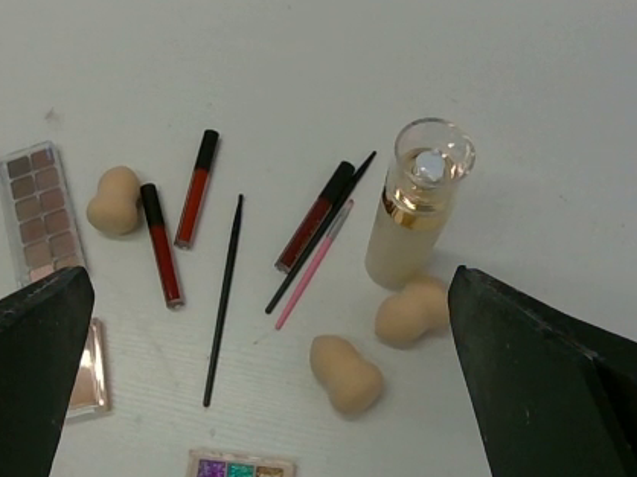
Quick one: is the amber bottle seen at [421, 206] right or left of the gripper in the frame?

right

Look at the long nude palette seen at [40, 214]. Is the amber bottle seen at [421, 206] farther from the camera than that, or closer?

closer

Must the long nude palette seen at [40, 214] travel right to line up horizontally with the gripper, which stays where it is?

yes

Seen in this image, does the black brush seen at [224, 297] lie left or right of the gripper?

left

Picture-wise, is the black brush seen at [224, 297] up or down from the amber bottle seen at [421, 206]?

down

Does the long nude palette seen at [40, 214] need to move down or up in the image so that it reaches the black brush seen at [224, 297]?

down

